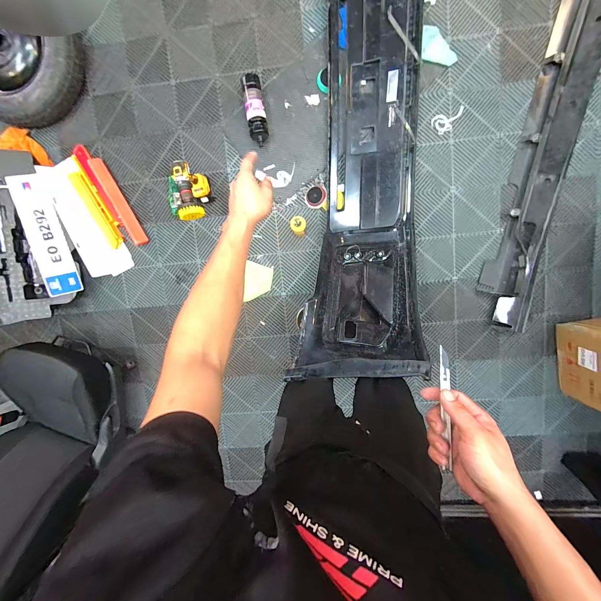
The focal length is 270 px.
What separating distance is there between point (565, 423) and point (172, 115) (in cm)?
227.1

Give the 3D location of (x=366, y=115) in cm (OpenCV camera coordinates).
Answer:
(27.7, -77.8, 113.4)

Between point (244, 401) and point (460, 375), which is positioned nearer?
point (460, 375)

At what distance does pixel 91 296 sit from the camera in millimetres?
1292

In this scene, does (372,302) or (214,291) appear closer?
(214,291)

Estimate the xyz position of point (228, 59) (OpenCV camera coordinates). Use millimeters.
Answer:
(-313, -1044, 1169)

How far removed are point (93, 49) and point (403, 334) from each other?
5.957 feet

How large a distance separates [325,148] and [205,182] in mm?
533

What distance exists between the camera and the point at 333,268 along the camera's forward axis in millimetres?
1155

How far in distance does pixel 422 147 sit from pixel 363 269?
1.898 feet

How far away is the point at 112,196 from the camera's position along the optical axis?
4.106 ft

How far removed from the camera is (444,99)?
110.4 cm

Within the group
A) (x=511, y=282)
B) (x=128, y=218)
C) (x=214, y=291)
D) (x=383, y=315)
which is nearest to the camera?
(x=214, y=291)

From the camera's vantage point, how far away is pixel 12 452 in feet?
3.752

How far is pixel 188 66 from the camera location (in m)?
1.189

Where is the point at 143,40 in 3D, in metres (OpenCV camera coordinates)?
(-0.694, -1.149, 1.190)

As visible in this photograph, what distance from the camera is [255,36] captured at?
1162 mm

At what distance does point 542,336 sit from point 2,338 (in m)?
2.537

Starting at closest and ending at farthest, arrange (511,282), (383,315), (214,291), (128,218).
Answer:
(214,291)
(383,315)
(511,282)
(128,218)

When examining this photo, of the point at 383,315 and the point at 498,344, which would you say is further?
the point at 498,344

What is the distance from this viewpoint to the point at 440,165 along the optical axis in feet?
3.767

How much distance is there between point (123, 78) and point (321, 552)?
1.784 m

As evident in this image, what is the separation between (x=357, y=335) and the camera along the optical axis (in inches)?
40.12
